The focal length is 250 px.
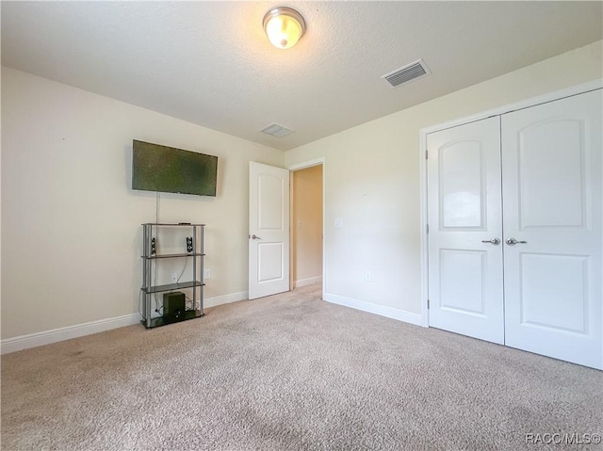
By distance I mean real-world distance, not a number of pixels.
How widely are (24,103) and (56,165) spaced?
0.55m

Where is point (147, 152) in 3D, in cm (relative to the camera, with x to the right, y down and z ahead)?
(-168, -80, 268)

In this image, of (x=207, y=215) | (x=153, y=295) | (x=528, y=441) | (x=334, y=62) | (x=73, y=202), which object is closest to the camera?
(x=528, y=441)

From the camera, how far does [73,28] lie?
5.52ft

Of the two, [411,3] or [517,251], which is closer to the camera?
[411,3]

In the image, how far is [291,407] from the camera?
1.42m

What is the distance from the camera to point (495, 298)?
2.21 metres

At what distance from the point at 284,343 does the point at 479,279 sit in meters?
1.92

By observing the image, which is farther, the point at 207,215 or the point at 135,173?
the point at 207,215

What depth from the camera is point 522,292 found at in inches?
82.1

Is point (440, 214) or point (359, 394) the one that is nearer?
point (359, 394)

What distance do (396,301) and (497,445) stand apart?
1.70m

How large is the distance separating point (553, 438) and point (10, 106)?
435 centimetres

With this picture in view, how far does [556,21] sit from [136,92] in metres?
3.46

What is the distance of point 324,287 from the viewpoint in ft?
11.9

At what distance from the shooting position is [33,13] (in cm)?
156

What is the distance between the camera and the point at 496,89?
222 centimetres

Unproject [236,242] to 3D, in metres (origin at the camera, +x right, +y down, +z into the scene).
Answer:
(-0.97, 0.25, 3.66)

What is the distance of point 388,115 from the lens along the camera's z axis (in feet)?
9.67

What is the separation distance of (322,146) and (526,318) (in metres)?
3.02

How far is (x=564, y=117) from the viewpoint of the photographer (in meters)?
1.92

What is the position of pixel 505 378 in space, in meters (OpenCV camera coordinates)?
(1.40, 1.05, 1.68)

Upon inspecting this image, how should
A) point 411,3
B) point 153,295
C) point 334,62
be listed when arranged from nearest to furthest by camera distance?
point 411,3 < point 334,62 < point 153,295
